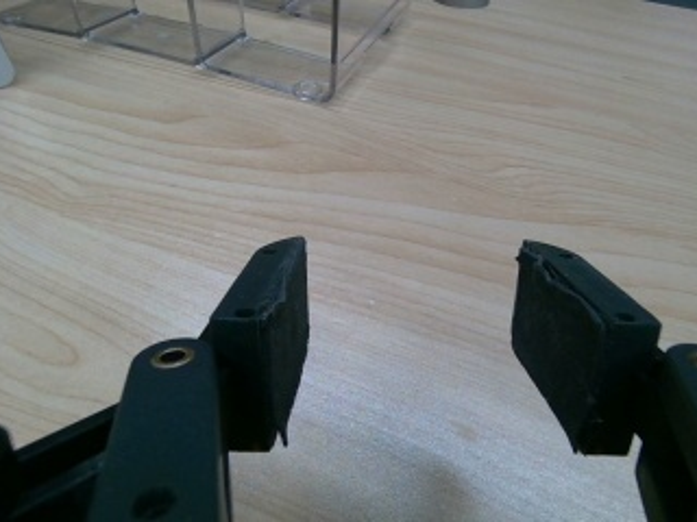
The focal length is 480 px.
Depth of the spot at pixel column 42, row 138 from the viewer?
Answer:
The spot at pixel column 42, row 138 sits about 8.8 inches away.
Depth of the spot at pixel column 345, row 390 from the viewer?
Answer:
The spot at pixel column 345, row 390 sits about 5.5 inches away.
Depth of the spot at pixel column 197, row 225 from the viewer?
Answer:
The spot at pixel column 197, row 225 sits about 7.3 inches away.
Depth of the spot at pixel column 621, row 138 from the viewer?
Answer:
The spot at pixel column 621, row 138 sits about 9.5 inches away.
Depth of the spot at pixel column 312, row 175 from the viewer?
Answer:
The spot at pixel column 312, row 175 sits about 8.2 inches away.
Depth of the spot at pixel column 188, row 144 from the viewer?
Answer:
The spot at pixel column 188, row 144 sits about 8.8 inches away.
